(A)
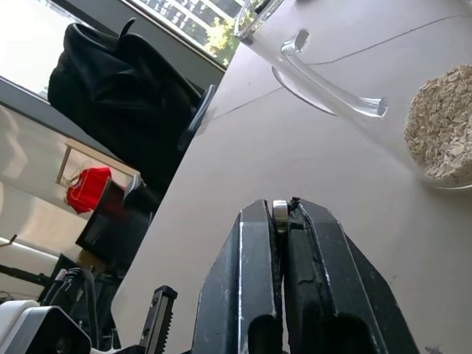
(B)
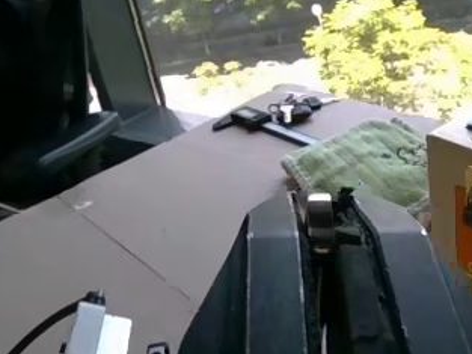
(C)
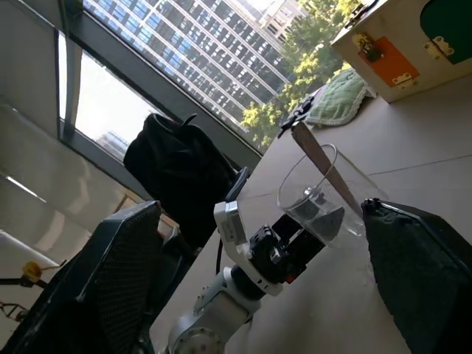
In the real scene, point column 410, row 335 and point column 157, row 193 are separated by 118.2 centimeters, point to point.
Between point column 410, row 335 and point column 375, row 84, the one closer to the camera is point column 410, row 335.
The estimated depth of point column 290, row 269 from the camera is 28.8 centimeters.
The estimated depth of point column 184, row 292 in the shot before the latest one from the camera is 51.0 centimeters.
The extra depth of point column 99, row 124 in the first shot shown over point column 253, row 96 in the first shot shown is 55.9 centimeters.
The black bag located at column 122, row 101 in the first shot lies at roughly 97.5 centimeters from the camera.
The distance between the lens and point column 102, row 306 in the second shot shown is 29.4 centimeters.
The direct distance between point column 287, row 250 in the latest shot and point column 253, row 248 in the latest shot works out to 3.5 centimeters.
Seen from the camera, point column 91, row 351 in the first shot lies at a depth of 17.4 centimeters.
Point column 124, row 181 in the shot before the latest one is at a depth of 70.4 centimeters.
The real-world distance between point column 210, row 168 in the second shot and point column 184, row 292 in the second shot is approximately 20.3 centimeters.
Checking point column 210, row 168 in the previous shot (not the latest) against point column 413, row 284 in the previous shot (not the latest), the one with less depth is point column 413, row 284 in the previous shot (not the latest).
